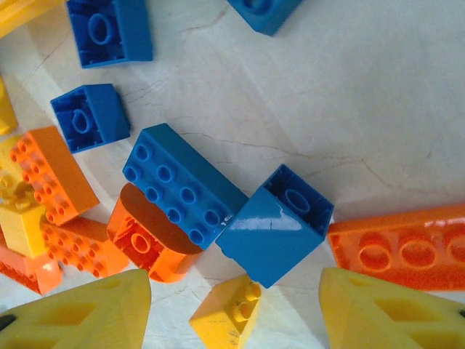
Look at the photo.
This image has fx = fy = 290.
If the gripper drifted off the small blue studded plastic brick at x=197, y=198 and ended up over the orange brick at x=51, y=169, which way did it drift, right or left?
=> left
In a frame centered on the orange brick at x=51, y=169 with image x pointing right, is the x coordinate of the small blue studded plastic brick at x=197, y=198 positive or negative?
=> positive
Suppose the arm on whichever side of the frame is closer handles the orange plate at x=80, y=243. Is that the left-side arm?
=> yes
